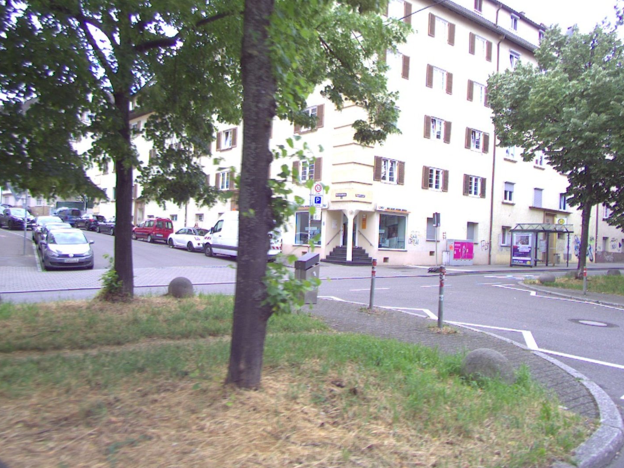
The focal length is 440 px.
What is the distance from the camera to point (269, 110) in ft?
10.3

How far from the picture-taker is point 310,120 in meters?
5.64

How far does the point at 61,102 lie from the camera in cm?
488

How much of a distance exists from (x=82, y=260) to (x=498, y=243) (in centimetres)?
2777

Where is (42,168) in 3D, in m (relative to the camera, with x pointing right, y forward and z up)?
(-2.98, 4.60, 0.70)

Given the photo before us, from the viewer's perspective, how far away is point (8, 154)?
4.67 meters

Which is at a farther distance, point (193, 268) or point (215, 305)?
point (193, 268)

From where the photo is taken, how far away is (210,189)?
5.72 metres

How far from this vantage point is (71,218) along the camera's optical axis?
41.7 m

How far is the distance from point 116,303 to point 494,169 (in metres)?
30.1

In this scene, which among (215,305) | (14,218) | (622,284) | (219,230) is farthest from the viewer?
(14,218)

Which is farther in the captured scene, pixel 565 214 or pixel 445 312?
pixel 565 214

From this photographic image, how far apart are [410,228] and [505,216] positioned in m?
10.2

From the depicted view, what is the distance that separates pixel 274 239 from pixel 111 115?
3494 mm

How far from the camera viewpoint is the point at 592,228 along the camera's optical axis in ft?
135

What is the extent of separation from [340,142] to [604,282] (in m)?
13.7

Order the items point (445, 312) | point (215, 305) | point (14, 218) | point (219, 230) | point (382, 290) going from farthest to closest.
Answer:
1. point (14, 218)
2. point (219, 230)
3. point (382, 290)
4. point (445, 312)
5. point (215, 305)

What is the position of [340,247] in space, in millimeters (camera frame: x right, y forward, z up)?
(1590, 25649, -732)

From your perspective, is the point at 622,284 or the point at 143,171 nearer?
the point at 143,171

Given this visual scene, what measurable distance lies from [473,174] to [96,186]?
28821 millimetres

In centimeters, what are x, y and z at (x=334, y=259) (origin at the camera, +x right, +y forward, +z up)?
(118, 2434, -135)

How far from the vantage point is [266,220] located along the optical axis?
3.25 metres

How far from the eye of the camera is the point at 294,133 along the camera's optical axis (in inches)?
126
